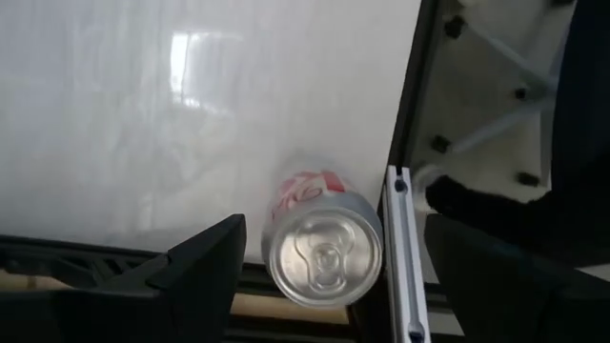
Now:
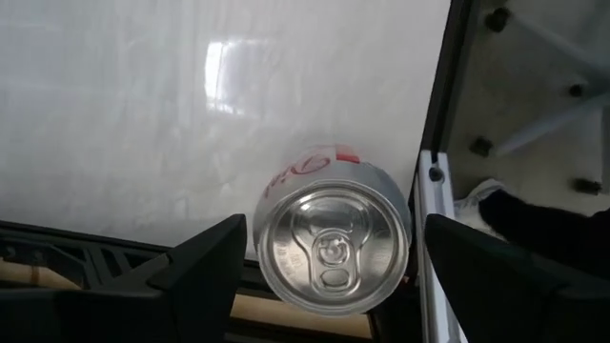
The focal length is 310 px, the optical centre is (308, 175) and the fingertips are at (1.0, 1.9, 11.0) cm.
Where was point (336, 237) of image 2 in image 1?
[328, 248]
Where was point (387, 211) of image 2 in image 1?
[366, 228]
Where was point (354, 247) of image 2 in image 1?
[341, 255]
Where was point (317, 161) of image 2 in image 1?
[313, 190]
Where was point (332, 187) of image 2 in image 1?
[325, 211]
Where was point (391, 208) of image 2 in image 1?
[368, 226]
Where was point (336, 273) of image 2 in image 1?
[328, 275]
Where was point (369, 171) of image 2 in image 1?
[351, 198]
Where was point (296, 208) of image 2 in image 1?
[298, 227]
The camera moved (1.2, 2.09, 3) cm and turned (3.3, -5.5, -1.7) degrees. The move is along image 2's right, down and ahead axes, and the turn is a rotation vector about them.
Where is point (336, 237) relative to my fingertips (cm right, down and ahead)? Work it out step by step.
In image 1: (328, 248)
Lens distortion: small
Without the rotation = (328, 248) rotated by (-3.3, 5.5, 1.7) degrees = (356, 269)
Disparity in y = 269 - 237 = 32 px
Pixels from centre = 269 - 175 = 94 px
Depth = (focal length * move down - pixels from centre * move ahead) / disparity = (310 * 2.09 - 94 * 3) / 32 = (647.9 - 282) / 32 = 365.9 / 32 = 11.4 cm
Right of the camera = (x - centre x) * depth / focal length = (336 - 308) * 11.4 / 310 = 1.0 cm
Down from the camera = (y - centre y) * depth / focal length = (237 - 175) * 11.4 / 310 = 2.3 cm
Offset = (right, down, depth) - fingertips = (1.0, 2.3, 11.4) - (1.0, 1.9, 11.0) = (0.0, 0.4, 0.4) cm
Between the fingers? yes
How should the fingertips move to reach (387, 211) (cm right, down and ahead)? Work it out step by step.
In image 1: (366, 228)
Lens distortion: small
Without the rotation = (366, 228) rotated by (-3.3, 5.5, 1.7) degrees = (396, 250)
Disparity in y = 250 - 211 = 39 px
Pixels from centre = 250 - 175 = 75 px
Depth = (focal length * move down - pixels from centre * move ahead) / disparity = (310 * 2.09 - 75 * 3) / 39 = (647.9 - 225) / 39 = 422.9 / 39 = 10.8 cm
Right of the camera = (x - centre x) * depth / focal length = (387 - 308) * 10.8 / 310 = 2.8 cm
Down from the camera = (y - centre y) * depth / focal length = (211 - 175) * 10.8 / 310 = 1.3 cm
Offset = (right, down, depth) - fingertips = (2.8, 1.3, 10.8) - (1.0, 1.9, 11.0) = (1.8, -0.6, -0.2) cm
Between the fingers? yes
